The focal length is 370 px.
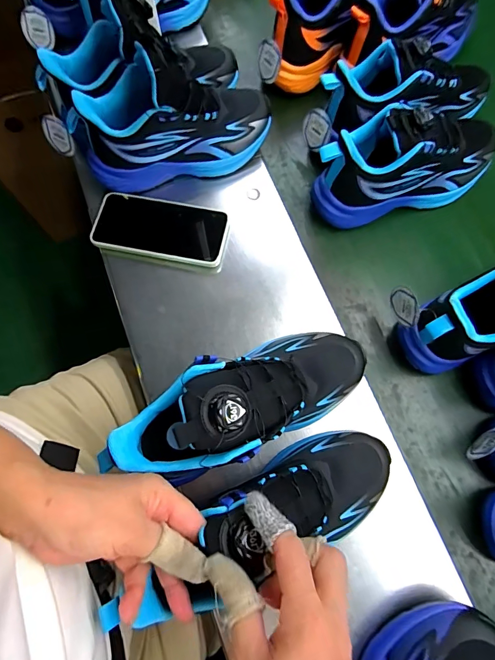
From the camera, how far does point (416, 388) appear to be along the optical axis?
0.44 m

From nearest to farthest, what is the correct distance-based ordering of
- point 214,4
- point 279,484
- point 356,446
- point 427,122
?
point 279,484
point 356,446
point 427,122
point 214,4

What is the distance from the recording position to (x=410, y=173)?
44.2 centimetres

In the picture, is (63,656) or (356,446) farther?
(356,446)

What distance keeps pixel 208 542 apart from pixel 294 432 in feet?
0.56

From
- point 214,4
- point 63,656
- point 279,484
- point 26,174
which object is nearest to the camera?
point 63,656

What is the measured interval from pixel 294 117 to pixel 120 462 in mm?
549

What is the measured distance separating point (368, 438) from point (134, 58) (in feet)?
1.50

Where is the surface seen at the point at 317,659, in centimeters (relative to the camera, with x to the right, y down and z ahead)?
(3.7, 17.6, 19.1)

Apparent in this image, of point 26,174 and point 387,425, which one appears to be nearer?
point 387,425

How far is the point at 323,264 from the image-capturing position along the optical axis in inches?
19.51

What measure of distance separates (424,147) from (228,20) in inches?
17.29

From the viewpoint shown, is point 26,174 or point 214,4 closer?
point 214,4

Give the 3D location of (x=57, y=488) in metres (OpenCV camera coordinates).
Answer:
(-0.114, 0.096, 0.220)

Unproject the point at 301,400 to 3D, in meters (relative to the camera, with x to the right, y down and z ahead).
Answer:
(0.049, 0.065, 0.338)

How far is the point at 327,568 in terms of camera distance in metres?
0.23

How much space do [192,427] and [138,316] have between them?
0.21 meters

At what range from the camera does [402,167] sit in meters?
0.42

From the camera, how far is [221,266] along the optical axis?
0.47 metres

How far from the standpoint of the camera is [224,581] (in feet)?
0.75

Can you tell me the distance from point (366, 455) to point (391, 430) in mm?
100

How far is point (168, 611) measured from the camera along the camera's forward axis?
260 mm

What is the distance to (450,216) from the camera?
1.740ft
